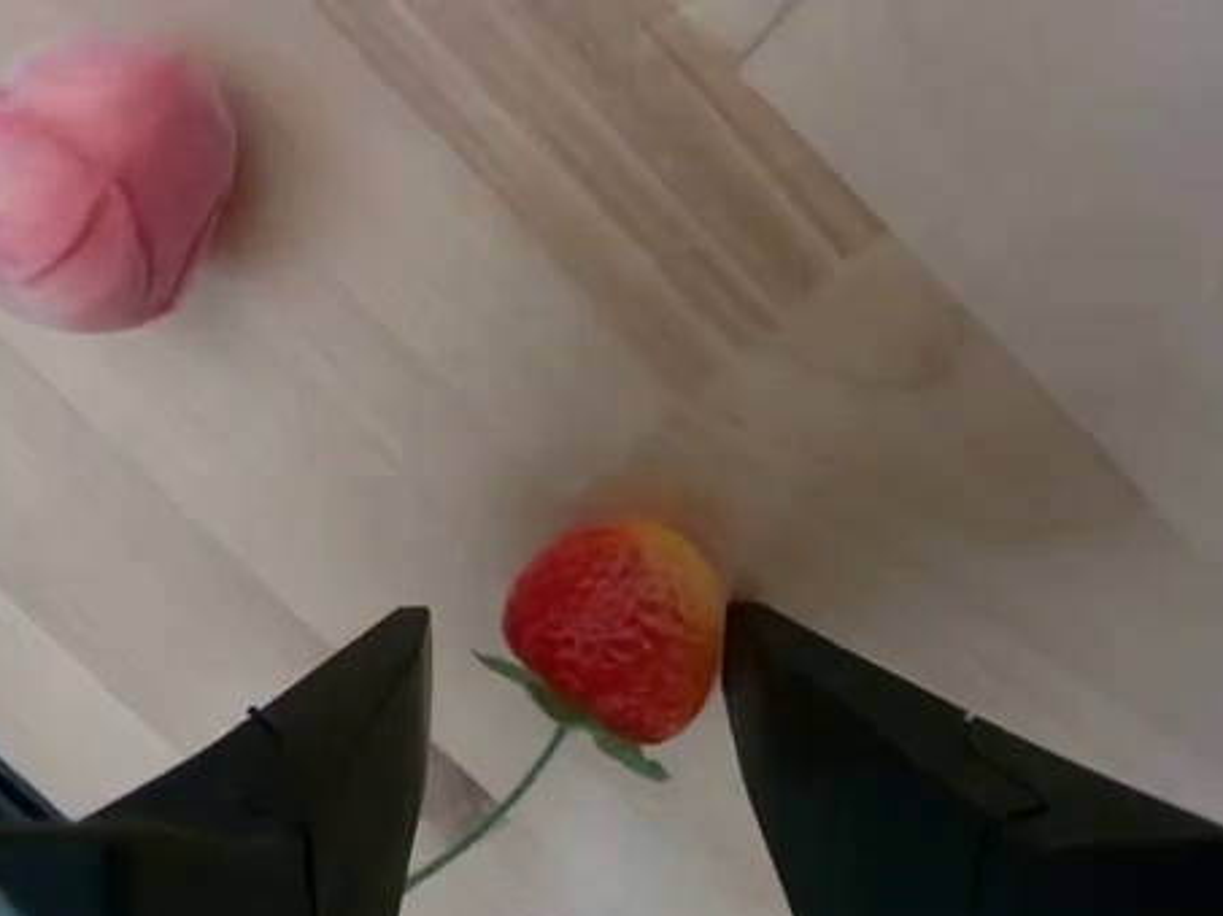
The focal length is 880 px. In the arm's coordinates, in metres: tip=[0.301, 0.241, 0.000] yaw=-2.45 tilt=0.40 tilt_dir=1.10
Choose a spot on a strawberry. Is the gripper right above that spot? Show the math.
Strawberry: pixel (616, 628)
Going straight down, the gripper lands at: (576, 640)
Gap right in the image ≈ 0.007 m
Gap up in the image ≈ 0.011 m
Image right, in the arm's axes = (cos(yaw), sin(yaw)) = (cos(-2.45), sin(-2.45)) = (-0.770, -0.638)
Image up, in the arm's axes = (-sin(yaw), cos(yaw)) = (0.638, -0.770)
Move = gap right · image right + gap up · image up = 0.007 · (-0.770, -0.638) + 0.011 · (0.638, -0.770) = (0.002, -0.013) m
Target = tip + move = (0.301, 0.241) + (0.002, -0.013) = (0.303, 0.228) m
Distance to move = √(0.002² + (-0.013)²) = 0.013 m
Lined up (within 0.02 m)? 0.013 < 0.02, so yes
